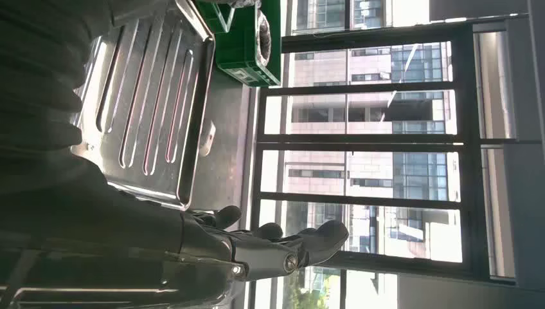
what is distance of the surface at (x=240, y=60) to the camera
0.69 m.

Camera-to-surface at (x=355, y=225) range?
2.90 m.

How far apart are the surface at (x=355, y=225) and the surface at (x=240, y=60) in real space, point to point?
2.60 m.

